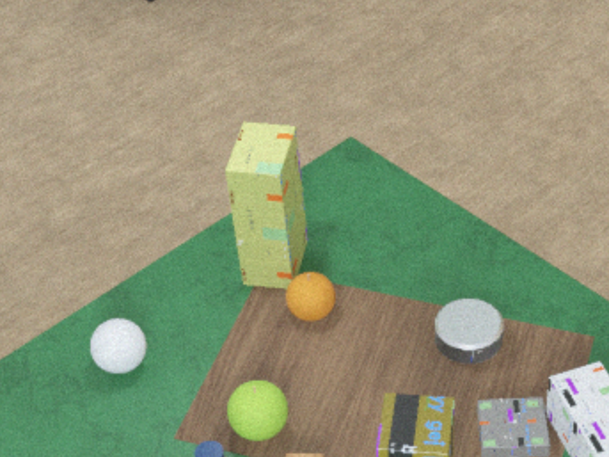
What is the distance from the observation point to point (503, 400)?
1491mm

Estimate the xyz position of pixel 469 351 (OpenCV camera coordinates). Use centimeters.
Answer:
(19.9, 14.8, 154.5)

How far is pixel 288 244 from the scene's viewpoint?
5.350ft

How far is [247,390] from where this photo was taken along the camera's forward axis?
148.1cm

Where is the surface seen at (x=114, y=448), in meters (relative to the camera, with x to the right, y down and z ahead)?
(-0.222, 0.257, 1.517)

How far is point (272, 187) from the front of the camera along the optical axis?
5.138ft

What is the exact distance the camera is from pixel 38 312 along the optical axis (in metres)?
2.927

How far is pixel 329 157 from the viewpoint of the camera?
1.874 m

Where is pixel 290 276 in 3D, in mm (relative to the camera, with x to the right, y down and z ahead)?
(-18, 62, 1667)

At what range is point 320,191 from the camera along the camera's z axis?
182.2 centimetres

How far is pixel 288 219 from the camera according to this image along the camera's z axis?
1619mm

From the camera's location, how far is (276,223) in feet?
5.269
